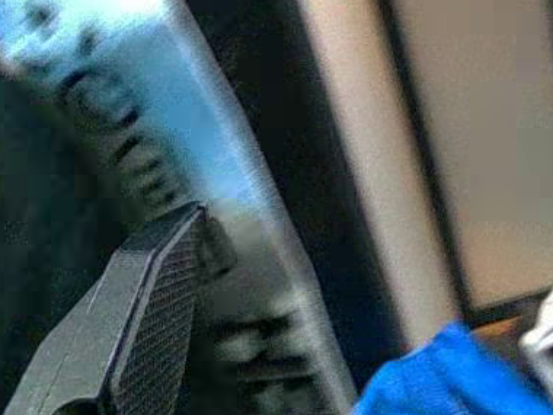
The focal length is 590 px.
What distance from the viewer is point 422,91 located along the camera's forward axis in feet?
3.060

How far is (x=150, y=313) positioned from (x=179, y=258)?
0.014 metres

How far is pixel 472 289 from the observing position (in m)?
1.090

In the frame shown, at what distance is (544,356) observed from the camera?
1.370 ft

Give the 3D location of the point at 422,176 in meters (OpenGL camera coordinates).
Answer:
(0.252, 0.053, -0.993)

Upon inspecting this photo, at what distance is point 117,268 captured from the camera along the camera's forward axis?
0.091m

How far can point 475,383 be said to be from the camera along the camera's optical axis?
0.428 metres

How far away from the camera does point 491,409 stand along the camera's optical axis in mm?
405

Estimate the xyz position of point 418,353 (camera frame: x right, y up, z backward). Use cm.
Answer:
(11.6, -11.7, -48.1)

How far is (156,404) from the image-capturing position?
86 mm

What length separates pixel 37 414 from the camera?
0.236 ft

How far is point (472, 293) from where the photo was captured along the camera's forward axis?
1.094 metres

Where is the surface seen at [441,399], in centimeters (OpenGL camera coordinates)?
(11.8, -13.5, -42.2)
